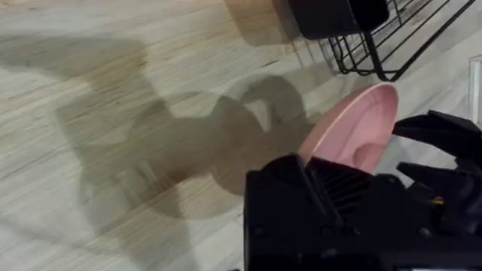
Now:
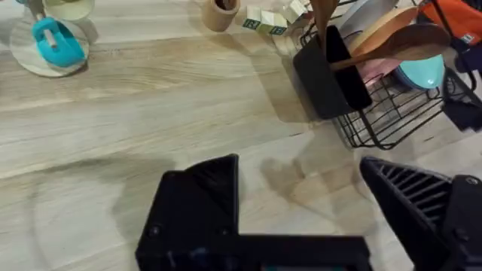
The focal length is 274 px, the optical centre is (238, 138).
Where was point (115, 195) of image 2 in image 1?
out of view
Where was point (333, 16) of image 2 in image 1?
out of view
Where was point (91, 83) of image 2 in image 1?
out of view
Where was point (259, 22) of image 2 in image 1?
out of view
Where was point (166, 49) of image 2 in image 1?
out of view
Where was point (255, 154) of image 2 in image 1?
[214, 101]
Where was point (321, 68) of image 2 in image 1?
out of view
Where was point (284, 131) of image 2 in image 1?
[253, 60]
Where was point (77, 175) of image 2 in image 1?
out of view
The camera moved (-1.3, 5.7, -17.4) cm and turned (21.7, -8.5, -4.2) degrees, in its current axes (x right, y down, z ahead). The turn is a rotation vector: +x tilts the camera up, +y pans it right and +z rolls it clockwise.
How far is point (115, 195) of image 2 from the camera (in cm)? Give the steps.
Same point in image 1: out of view, so can't triangulate
Depth by eye ~ 41.9 cm
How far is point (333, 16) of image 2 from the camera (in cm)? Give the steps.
Same point in image 1: out of view, so can't triangulate
Depth by eye ~ 66.1 cm
